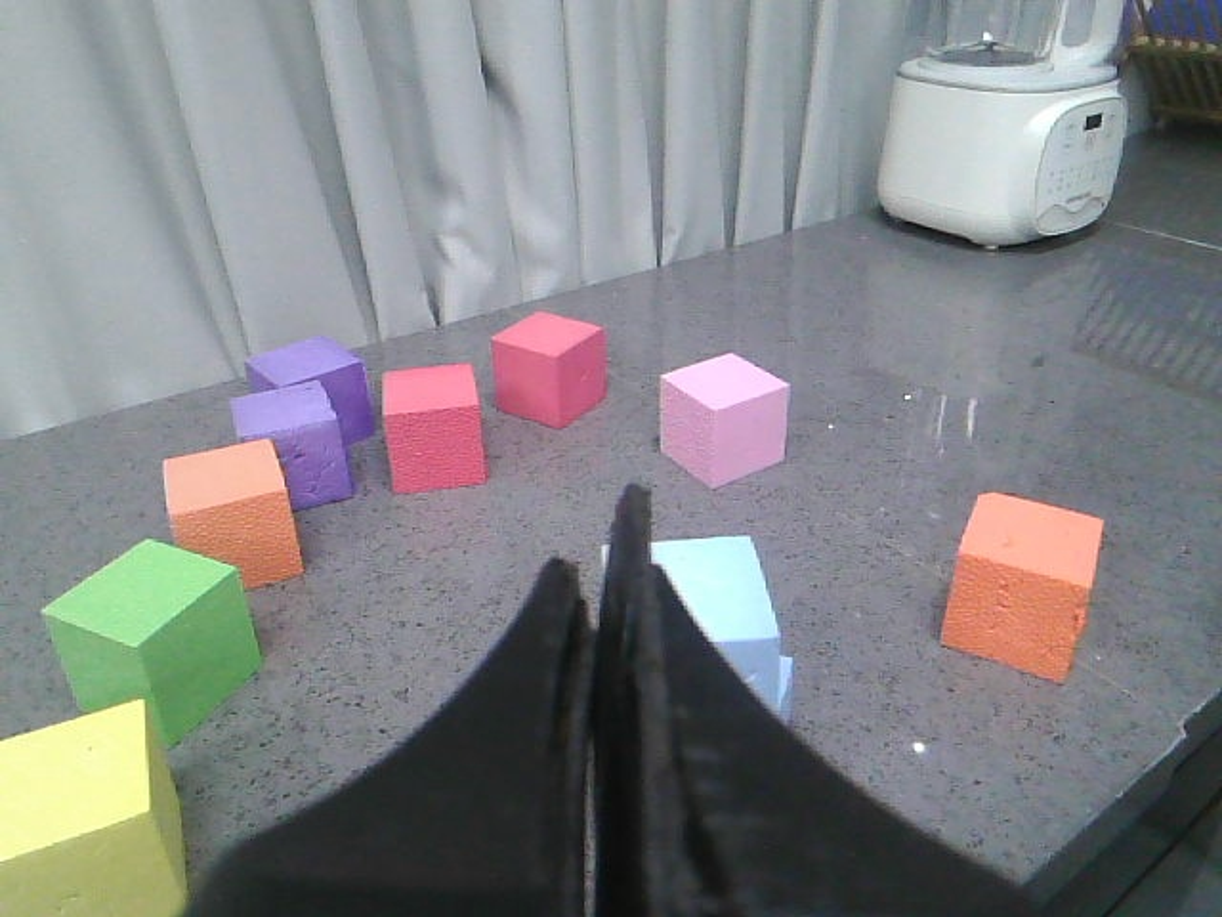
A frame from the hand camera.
**Question:** Compute the real length of the block located at (x=1028, y=554).
**Answer:** The true length of the block located at (x=1028, y=554), not its pixel size, is 8.1cm.

**Question:** Not the length, the width: how wide is the pink cube located at (x=722, y=405)?
**Answer:** The pink cube located at (x=722, y=405) is approximately 8.2cm in width.

**Question:** When you look at this picture and think about how far things are from the camera, which would you say is nearer, the pink cube located at (x=722, y=405) or the block located at (x=1028, y=554)?
**Answer:** Of the two, the pink cube located at (x=722, y=405) and the block located at (x=1028, y=554), the one nearest the camera is the block.

